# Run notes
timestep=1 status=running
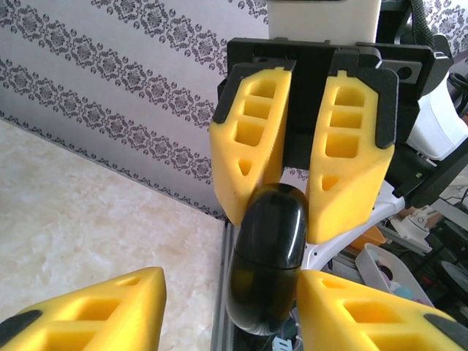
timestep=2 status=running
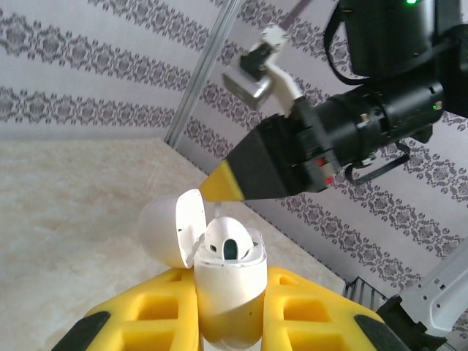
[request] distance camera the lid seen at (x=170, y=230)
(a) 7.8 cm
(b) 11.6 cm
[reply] a
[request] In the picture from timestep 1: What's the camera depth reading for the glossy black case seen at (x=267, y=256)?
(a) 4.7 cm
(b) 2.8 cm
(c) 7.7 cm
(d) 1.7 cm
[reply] c
